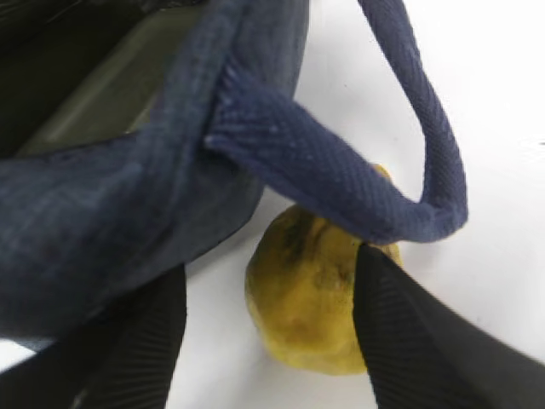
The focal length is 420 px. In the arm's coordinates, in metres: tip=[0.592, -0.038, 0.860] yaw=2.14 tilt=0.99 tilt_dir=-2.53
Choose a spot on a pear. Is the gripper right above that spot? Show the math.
Pear: at (311, 294)
Spot straight below the gripper: (275, 316)
Gap right in the picture ≈ 0.013 m
Gap up in the picture ≈ 0.006 m
Picture right, in the arm's axes = (cos(yaw), sin(yaw)) = (cos(2.14), sin(2.14)) = (-0.539, 0.842)
Picture up, in the arm's axes = (-sin(yaw), cos(yaw)) = (-0.842, -0.539)
Move = gap right × picture right + gap up × picture up = 0.013 × (-0.539, 0.842) + 0.006 × (-0.842, -0.539) = (-0.012, 0.008) m
Target = tip + move = (0.592, -0.038) + (-0.012, 0.008) = (0.580, -0.030) m
Length of the move = √((-0.012)² + 0.008²) = 0.014 m
Lined up (within 0.02 m)? 0.014 < 0.02, so yes
